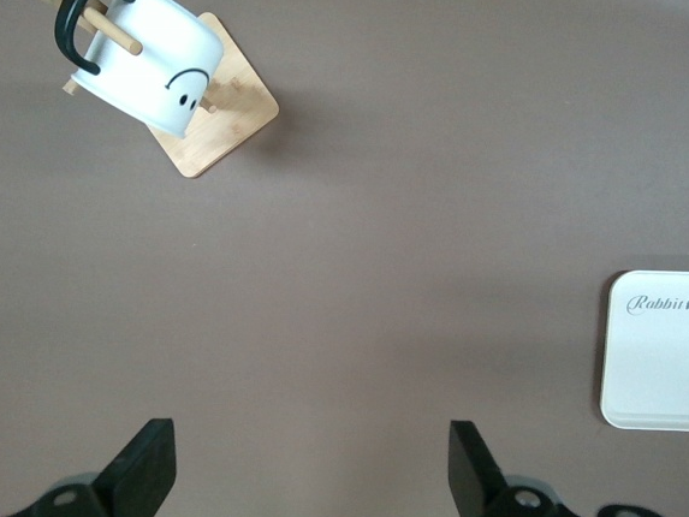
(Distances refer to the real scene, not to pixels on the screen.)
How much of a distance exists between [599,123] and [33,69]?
77.0 centimetres

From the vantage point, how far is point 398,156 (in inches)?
24.85

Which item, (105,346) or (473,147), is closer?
(473,147)

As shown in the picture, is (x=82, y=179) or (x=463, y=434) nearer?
(x=463, y=434)

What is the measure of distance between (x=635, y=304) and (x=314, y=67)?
1.771 feet

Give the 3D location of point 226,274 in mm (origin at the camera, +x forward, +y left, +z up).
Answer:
(653, 165, -23)

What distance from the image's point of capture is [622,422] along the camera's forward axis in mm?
640

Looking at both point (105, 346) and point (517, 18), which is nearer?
point (517, 18)

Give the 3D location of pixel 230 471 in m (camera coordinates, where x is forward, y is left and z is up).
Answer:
(0.676, 0.169, -0.315)

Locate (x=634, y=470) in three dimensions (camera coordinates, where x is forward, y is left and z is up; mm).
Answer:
(652, -412, -302)

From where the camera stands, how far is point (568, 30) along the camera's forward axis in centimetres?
60.8

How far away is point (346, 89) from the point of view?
62.6 cm

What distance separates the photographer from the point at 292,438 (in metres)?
0.668

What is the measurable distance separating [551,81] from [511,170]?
125 millimetres

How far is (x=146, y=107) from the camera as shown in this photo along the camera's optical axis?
36.0cm

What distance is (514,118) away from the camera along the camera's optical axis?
62.1 cm

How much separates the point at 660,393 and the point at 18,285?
36.40 inches

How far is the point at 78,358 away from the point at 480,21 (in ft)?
2.394

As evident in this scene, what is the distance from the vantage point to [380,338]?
0.652m

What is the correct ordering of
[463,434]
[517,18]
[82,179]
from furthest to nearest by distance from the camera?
[82,179] → [517,18] → [463,434]

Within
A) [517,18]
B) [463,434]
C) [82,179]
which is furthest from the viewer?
[82,179]

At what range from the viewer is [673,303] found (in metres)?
0.629

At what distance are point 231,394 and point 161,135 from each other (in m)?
0.376
